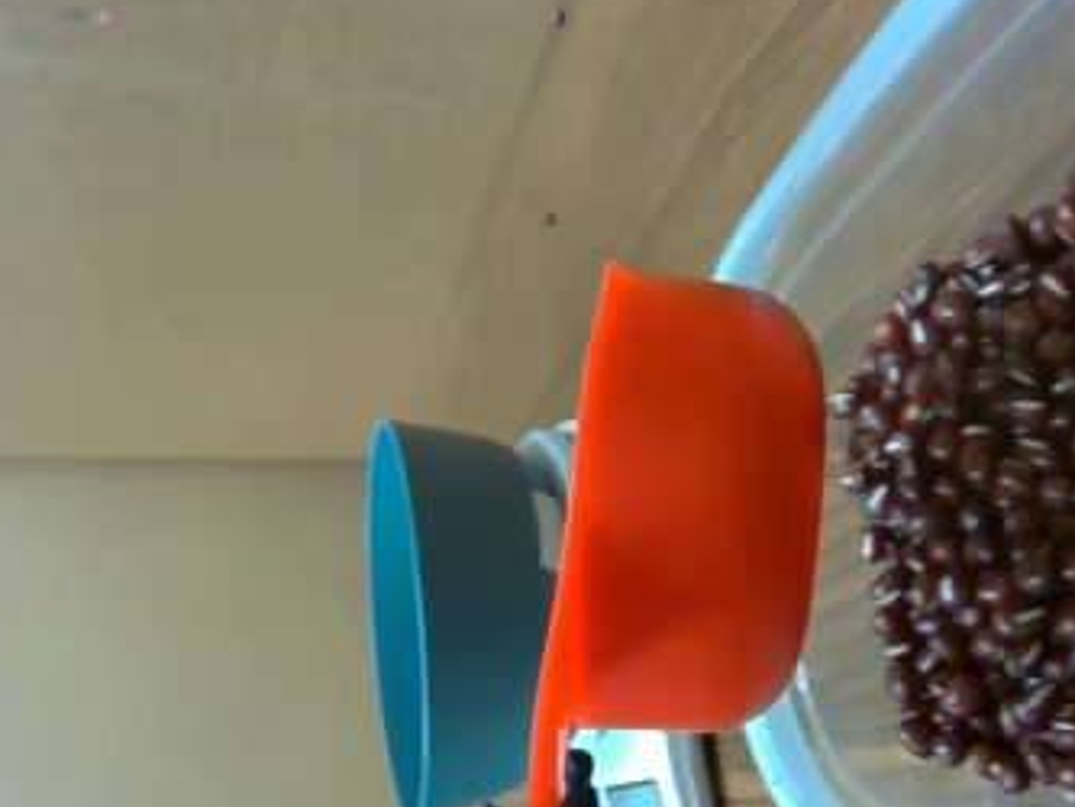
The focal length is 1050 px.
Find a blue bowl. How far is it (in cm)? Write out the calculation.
Position in the image: (456, 579)
Opposite edges: (452, 433), (473, 800)
Apparent size = √((473 - 452)² + (800 - 433)²) = 368 px
Actual size ≈ 13.9 cm
Distance = focal length × actual size / apparent size = 1050 × 13.9 / 368 = 39.7 cm
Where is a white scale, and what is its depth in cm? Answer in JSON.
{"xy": [650, 773], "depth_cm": 38.8}
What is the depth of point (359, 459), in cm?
123.5
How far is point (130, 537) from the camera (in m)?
1.15
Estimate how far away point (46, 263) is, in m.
0.71
